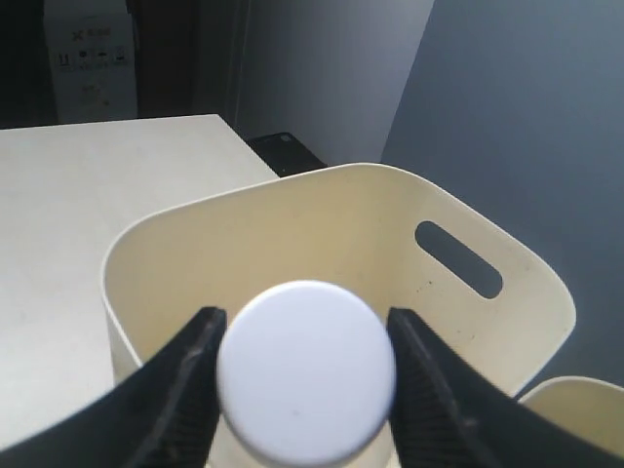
1. Is pixel [125, 157] less than 20 cm from the camera?
[1] Yes
[2] No
[2]
2. What is the depth value of pixel [607, 412]?
[1] 12 cm
[2] 6 cm
[3] 46 cm
[4] 23 cm
[4]
3. If I'm looking through this camera, how far away is pixel [72, 183]?
[1] 78 cm
[2] 126 cm
[3] 48 cm
[3]
4. What's the range from the camera to the white cap at pixel [304, 370]?
[1] 3 cm
[2] 4 cm
[3] 6 cm
[4] 9 cm
[4]
5. Calculate the distance from pixel [607, 412] to the white cap at pixel [304, 370].
[1] 30 cm
[2] 43 cm
[3] 21 cm
[4] 15 cm
[3]
6. the camera and pixel [428, 214] less than 19 cm apart?
[1] Yes
[2] No
[2]
